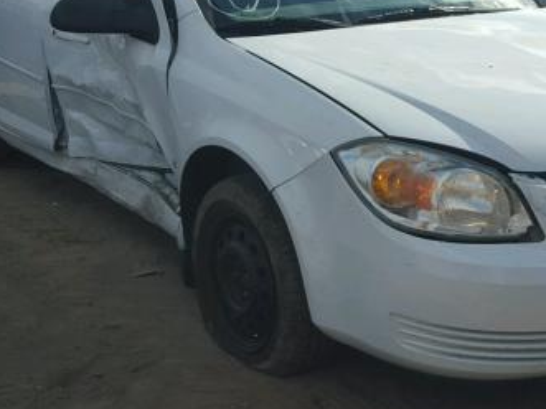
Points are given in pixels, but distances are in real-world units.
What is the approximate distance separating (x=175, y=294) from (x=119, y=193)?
484 millimetres

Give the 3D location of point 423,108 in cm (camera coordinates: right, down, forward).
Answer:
(45, -29, 359)

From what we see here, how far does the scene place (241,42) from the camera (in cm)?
417

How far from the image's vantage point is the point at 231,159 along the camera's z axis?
4086 millimetres

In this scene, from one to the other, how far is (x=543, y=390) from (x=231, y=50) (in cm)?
152

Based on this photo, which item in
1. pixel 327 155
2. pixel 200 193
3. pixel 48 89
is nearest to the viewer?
pixel 327 155

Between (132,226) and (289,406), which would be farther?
(132,226)

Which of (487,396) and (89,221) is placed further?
(89,221)

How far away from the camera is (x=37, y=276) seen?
5039 mm

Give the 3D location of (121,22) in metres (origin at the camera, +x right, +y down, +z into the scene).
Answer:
(-0.55, -0.67, 4.46)

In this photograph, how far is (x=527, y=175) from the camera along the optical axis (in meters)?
3.36

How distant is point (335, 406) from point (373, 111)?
94cm

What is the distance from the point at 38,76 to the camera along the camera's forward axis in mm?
5376

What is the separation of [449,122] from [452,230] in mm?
345

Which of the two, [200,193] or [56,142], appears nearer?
[200,193]

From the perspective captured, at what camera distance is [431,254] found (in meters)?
3.32

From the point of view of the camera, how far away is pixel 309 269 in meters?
3.63

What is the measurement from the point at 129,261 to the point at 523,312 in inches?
90.0

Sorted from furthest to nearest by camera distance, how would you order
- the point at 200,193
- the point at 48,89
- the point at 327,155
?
1. the point at 48,89
2. the point at 200,193
3. the point at 327,155

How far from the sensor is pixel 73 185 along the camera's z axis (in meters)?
6.25

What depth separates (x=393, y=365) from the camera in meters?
3.94

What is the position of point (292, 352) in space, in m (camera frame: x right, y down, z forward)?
(0.06, 0.46, 3.84)

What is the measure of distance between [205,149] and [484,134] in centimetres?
107
